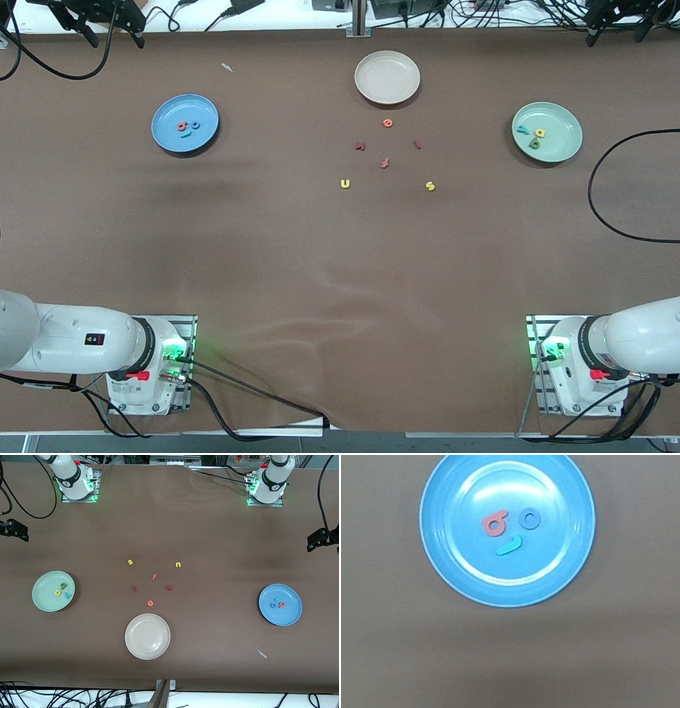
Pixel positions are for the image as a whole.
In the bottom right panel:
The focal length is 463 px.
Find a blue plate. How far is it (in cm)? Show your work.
Pixel: (457, 549)
Edge pixels: (420, 519), (595, 519)
Size in pixels = 595 - 420 = 175 px
Real size ≈ 19.7 cm
Depth = focal length × real size / size in pixels = 463 × 19.7 / 175 = 52.1 cm
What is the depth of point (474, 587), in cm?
53.6
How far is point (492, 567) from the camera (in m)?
0.541
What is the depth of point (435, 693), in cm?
56.8
